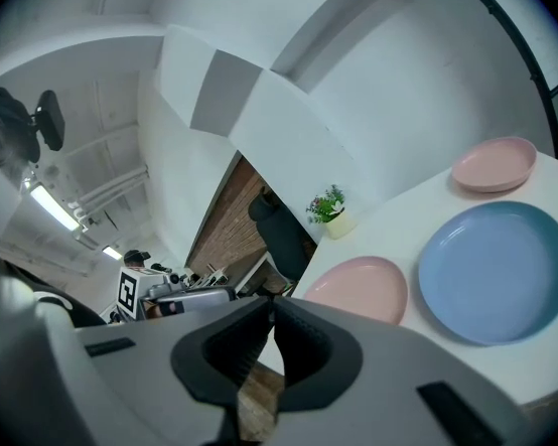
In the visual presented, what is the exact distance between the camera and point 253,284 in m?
1.23

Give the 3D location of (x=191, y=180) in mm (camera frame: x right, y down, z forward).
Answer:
(-843, -416, 1328)

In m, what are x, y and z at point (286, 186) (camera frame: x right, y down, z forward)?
(0.038, -0.183, 0.755)

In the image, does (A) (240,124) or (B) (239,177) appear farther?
(B) (239,177)

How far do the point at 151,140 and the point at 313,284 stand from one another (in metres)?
2.21

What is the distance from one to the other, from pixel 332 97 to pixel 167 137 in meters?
1.49

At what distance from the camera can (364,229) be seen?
1.672 feet

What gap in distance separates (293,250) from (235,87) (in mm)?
908

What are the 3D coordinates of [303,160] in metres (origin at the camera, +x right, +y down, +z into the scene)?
(0.108, -0.272, 0.635)

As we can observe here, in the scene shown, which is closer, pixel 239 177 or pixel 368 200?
pixel 368 200

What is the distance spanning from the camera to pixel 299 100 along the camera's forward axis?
0.50 meters

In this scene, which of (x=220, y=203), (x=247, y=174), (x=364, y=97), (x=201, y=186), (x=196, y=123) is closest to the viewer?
(x=364, y=97)

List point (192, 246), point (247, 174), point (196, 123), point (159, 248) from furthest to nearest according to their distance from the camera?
point (159, 248) → point (192, 246) → point (247, 174) → point (196, 123)

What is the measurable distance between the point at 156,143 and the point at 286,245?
1.82 metres

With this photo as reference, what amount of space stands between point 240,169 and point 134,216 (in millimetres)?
3387

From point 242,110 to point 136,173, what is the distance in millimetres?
2273

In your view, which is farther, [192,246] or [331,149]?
[192,246]

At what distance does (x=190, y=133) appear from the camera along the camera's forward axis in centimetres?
99.7

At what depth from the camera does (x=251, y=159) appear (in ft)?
2.54

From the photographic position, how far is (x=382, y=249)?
366 millimetres

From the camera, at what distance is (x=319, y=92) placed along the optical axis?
0.58m

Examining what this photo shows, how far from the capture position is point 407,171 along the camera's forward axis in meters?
0.57

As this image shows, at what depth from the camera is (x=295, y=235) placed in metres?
0.85
